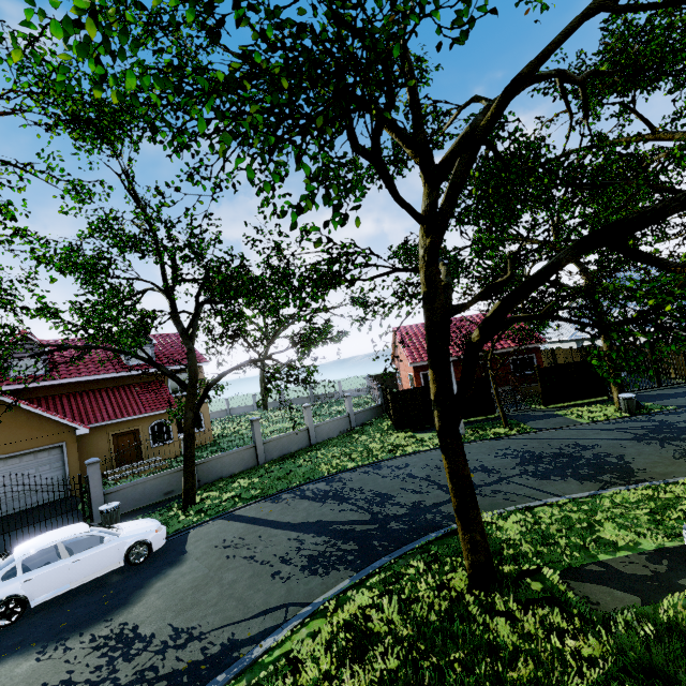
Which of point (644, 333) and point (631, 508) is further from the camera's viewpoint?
point (631, 508)

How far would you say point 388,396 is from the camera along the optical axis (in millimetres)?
22625

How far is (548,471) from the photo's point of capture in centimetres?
1191

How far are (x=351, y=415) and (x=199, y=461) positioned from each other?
10.5 m

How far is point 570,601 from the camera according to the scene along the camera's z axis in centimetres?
593

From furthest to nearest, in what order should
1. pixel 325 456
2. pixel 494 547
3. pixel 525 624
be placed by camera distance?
pixel 325 456, pixel 494 547, pixel 525 624

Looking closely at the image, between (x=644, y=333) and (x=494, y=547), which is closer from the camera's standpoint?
(x=644, y=333)

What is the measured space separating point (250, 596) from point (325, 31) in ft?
34.4

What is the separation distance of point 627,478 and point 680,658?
745 centimetres

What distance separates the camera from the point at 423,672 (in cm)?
485

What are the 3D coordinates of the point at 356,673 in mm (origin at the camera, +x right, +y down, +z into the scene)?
(193, 4768, 4945)

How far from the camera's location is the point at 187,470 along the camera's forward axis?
13.8m

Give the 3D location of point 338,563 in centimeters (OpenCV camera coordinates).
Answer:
(-12, 543, 846)

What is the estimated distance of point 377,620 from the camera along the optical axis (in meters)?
6.15

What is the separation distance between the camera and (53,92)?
9555 millimetres

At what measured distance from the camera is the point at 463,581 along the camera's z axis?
6.87 meters

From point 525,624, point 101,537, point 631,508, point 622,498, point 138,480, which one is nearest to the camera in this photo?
point 525,624

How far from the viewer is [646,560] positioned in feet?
22.0

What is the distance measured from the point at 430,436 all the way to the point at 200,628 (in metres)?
14.2

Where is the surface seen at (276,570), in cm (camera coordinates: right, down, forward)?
(-167, 569, 856)

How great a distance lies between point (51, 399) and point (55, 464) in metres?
6.56

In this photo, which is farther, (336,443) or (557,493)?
(336,443)

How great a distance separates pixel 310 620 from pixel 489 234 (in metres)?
9.34
